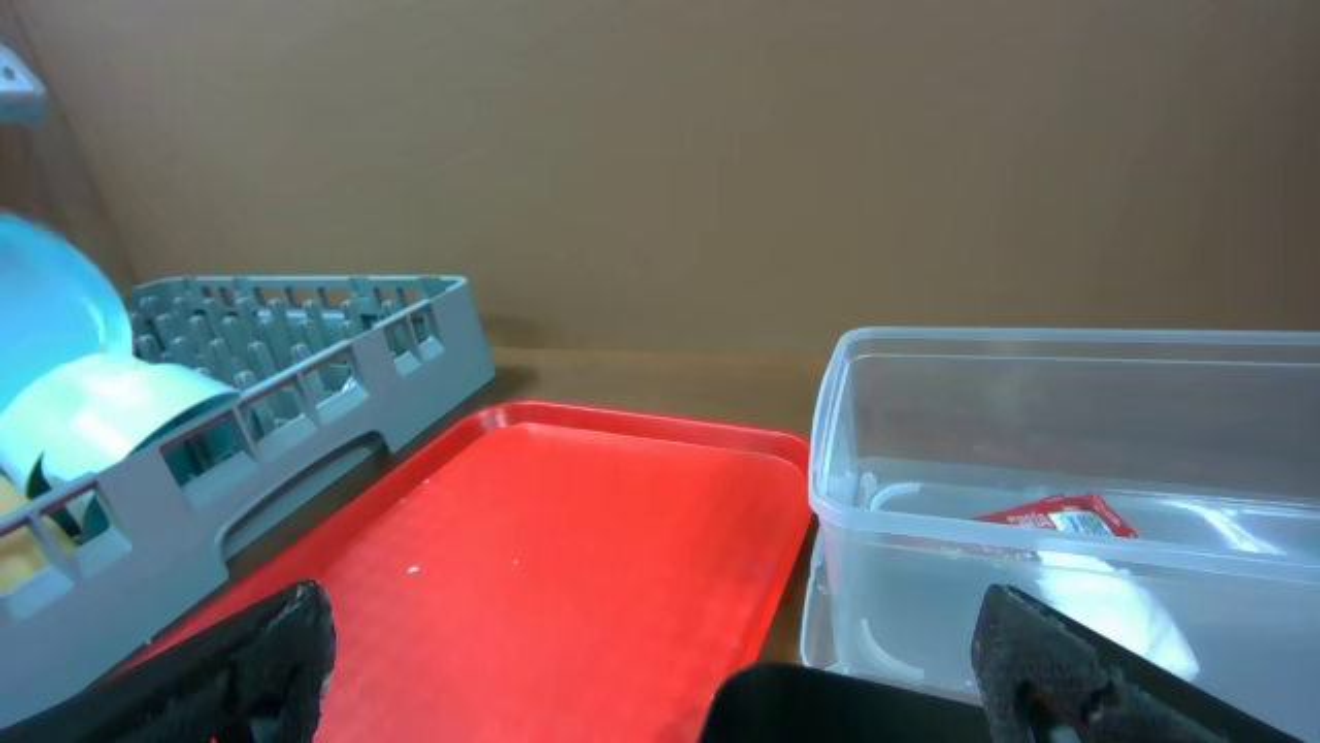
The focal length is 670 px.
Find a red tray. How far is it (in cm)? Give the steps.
Pixel: (551, 570)
Edge pixels: (259, 569), (789, 575)
Span in pixels = sqrt((789 - 259)**2 + (575 - 569)**2) = 530 px
Real span ~ 31.4 cm
Distance from the camera = focal length * real span / span in pixels = 670 * 31.4 / 530 = 39.7 cm
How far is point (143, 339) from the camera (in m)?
0.72
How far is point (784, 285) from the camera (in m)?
0.60
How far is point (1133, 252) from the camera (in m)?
0.49
